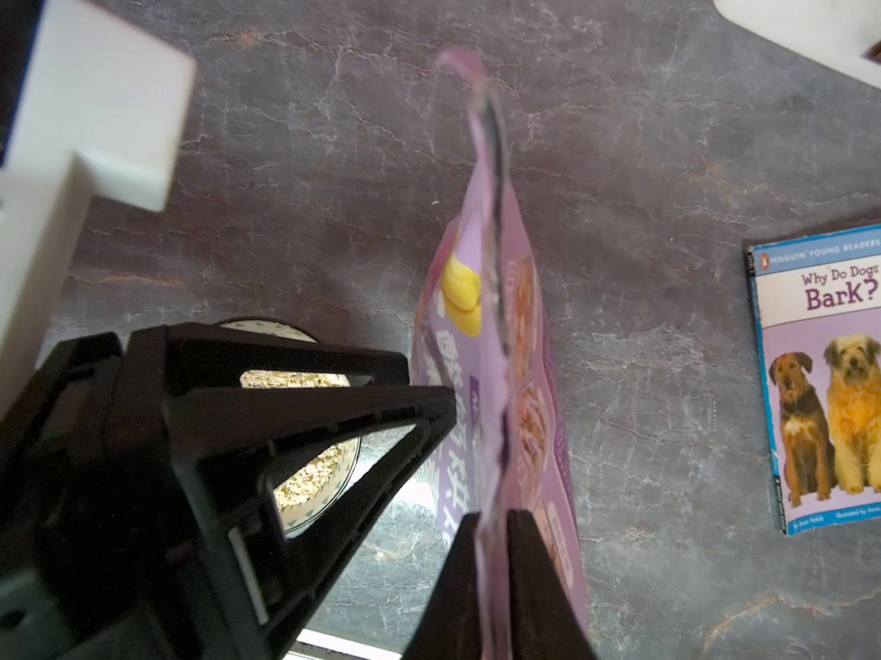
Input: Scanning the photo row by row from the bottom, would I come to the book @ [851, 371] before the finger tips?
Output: no
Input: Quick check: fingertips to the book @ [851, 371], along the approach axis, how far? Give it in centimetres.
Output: 20.1 cm
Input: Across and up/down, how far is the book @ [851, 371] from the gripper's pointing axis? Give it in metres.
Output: 0.300 m right, 0.085 m down
